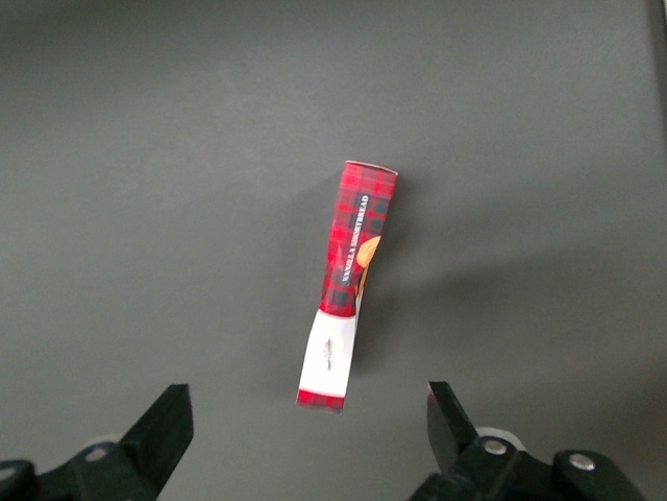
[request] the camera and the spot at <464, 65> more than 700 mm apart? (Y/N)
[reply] N.
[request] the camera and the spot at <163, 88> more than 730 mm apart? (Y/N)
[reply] N.
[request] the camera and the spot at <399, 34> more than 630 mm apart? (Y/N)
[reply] N.
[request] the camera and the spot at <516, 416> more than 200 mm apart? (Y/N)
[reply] Y.
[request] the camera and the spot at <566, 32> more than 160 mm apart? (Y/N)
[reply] Y.
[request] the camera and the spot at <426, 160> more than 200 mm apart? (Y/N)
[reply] Y.
